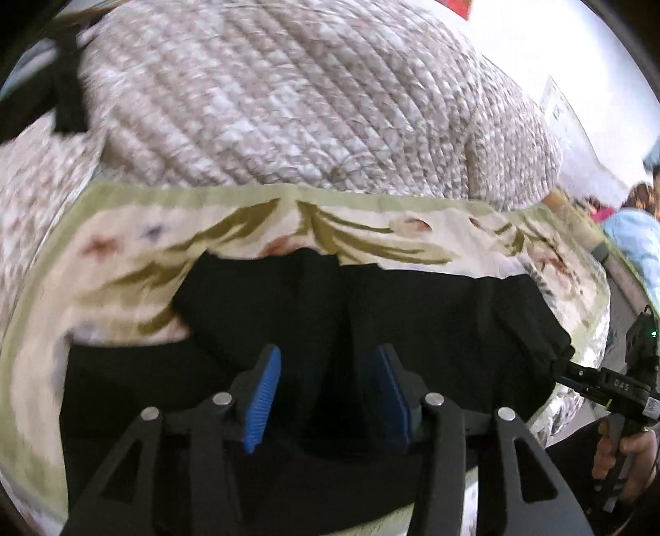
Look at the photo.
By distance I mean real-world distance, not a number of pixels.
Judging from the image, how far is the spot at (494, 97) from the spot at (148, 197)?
80.0 cm.
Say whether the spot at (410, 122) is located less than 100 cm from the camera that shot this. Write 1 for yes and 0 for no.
1
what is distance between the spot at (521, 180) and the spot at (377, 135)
64.4 cm.
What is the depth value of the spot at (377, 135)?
42.8 cm.
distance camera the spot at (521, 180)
64.9 cm.
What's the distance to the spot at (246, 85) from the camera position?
32.7 cm.
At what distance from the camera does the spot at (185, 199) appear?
34.3 cm.
